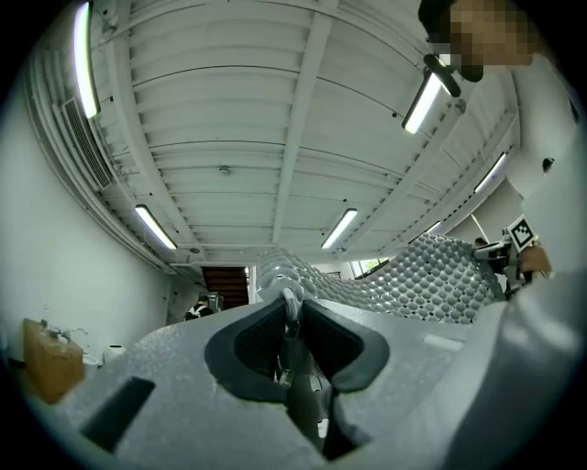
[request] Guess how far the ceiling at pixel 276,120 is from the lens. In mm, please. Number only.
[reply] 1064
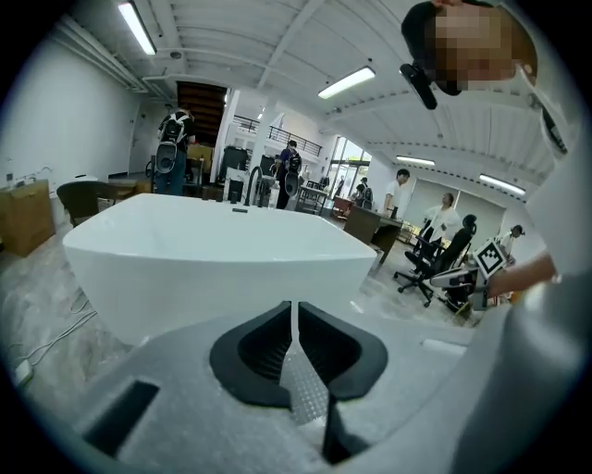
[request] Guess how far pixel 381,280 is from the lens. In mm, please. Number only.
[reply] 1614
